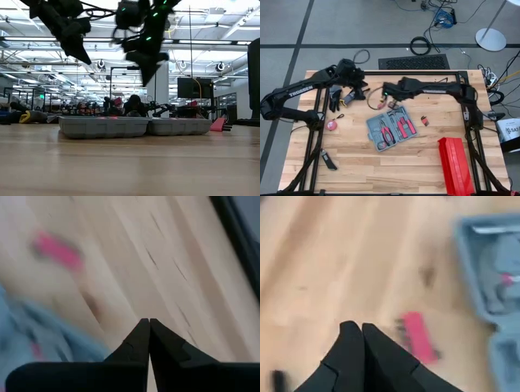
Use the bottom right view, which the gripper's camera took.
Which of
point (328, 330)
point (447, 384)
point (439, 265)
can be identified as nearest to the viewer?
point (447, 384)

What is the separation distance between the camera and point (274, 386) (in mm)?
270

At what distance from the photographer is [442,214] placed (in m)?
0.380

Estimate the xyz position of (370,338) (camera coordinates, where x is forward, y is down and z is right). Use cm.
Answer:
(9.3, 1.4, -0.6)

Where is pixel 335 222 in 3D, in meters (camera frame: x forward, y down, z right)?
(0.357, -0.086, -0.067)

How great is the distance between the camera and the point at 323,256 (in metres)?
0.337

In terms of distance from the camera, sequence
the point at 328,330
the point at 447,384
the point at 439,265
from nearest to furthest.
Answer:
the point at 447,384
the point at 328,330
the point at 439,265

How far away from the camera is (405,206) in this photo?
1.241ft

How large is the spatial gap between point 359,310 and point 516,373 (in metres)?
0.159

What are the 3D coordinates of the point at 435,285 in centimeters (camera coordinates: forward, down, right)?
(34.2, -0.9, 4.8)

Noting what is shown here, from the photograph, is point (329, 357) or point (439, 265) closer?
point (329, 357)

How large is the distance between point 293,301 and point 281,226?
0.100 m

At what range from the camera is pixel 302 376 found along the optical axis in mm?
284

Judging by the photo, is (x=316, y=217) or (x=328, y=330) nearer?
(x=328, y=330)

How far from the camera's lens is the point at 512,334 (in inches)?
12.11

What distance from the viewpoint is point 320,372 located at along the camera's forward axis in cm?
6.8

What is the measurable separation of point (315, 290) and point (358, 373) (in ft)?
0.860

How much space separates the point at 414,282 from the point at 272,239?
17.2cm

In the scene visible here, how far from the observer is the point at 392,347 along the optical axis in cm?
8.7

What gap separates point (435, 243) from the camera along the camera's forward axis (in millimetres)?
363

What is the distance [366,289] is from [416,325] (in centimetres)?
6.6

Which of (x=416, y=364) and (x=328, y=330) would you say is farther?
(x=328, y=330)

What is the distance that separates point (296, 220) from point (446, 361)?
0.232m
